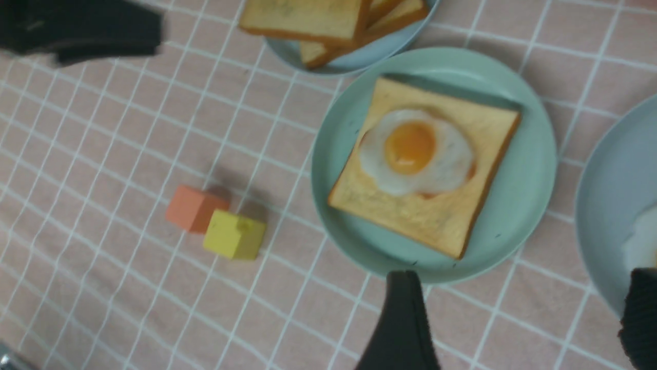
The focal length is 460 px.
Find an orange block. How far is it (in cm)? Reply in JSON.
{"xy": [195, 203], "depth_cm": 41.3}
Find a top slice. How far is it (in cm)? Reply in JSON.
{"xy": [325, 21], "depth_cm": 37.2}
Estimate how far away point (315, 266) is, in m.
0.394
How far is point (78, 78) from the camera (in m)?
0.569
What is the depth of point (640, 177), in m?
0.307
